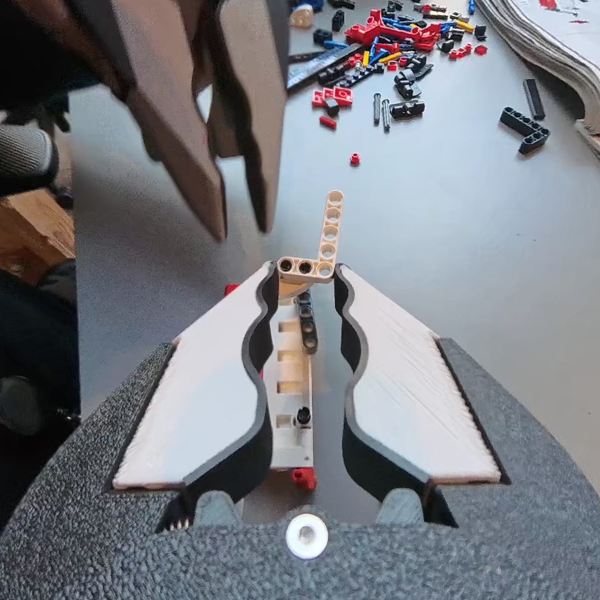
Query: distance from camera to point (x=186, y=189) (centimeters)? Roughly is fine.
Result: Point (x=186, y=189) sits about 15 centimeters away.
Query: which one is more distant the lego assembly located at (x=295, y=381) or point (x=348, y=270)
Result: The lego assembly located at (x=295, y=381) is deeper.
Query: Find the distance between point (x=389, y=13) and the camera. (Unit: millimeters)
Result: About 352 millimeters.
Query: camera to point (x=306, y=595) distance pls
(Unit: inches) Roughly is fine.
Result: The depth is 2 inches.
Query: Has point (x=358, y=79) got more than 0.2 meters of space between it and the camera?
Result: yep
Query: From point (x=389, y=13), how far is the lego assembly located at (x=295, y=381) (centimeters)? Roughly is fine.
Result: About 38 centimeters.
